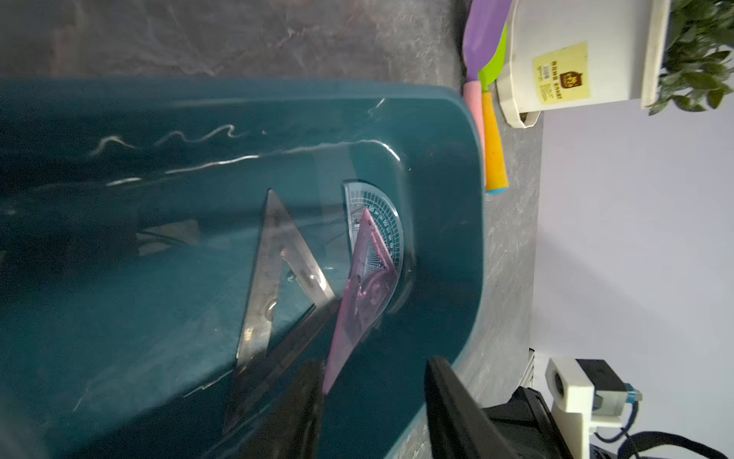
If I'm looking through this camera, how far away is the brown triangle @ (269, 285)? 14.0 cm from the camera.
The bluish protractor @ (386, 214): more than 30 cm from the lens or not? nope
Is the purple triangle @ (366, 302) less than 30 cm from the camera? yep
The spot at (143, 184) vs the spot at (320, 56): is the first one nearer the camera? yep
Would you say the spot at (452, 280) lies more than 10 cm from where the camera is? yep
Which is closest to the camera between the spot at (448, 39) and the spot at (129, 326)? The spot at (129, 326) is closer to the camera.
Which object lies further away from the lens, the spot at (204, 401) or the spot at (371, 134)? The spot at (371, 134) is deeper.
